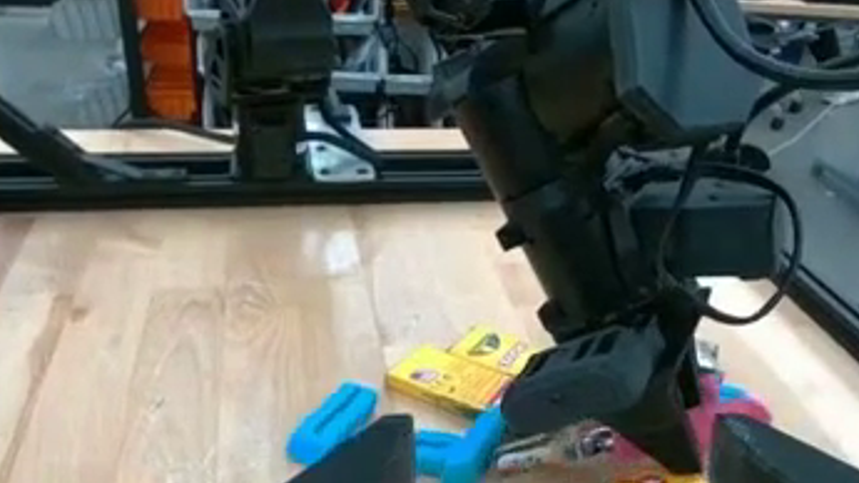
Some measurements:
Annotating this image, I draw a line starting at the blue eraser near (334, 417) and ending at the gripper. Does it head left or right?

Right

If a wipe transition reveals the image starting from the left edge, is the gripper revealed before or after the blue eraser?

After

